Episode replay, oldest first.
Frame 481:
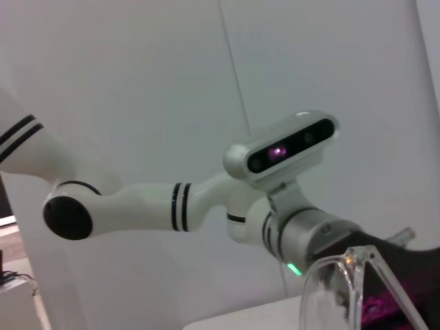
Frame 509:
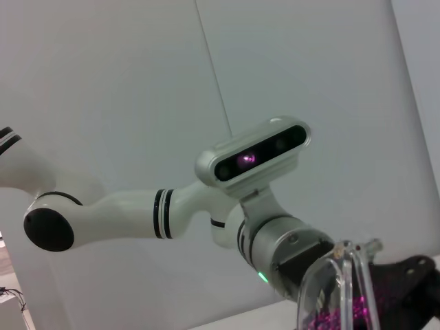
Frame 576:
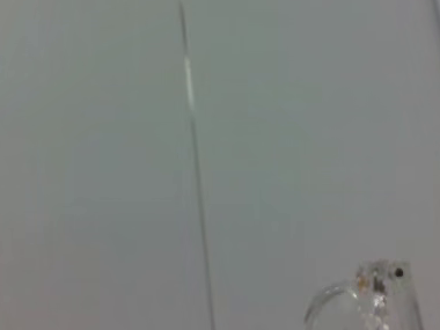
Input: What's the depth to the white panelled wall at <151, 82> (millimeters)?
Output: The distance from the camera to the white panelled wall at <151, 82> comes out to 851 mm.
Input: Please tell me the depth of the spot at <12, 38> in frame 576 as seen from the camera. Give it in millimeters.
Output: The spot at <12, 38> in frame 576 is at a depth of 851 mm.
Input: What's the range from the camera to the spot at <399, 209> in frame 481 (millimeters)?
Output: The z-distance from the camera to the spot at <399, 209> in frame 481 is 819 mm.
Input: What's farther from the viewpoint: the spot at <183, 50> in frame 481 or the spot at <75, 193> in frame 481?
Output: Between the spot at <183, 50> in frame 481 and the spot at <75, 193> in frame 481, the object deeper in the scene is the spot at <183, 50> in frame 481.
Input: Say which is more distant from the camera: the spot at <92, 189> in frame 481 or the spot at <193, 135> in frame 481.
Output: Measured from the camera, the farther of the spot at <92, 189> in frame 481 and the spot at <193, 135> in frame 481 is the spot at <193, 135> in frame 481.
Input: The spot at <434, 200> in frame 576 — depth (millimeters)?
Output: The spot at <434, 200> in frame 576 lies at roughly 851 mm from the camera.
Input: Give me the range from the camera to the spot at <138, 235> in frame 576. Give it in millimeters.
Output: The depth of the spot at <138, 235> in frame 576 is 793 mm.
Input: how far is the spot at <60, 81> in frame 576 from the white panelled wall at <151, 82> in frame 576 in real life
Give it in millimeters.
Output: The actual distance between the white panelled wall at <151, 82> in frame 576 and the spot at <60, 81> in frame 576 is close to 110 mm.
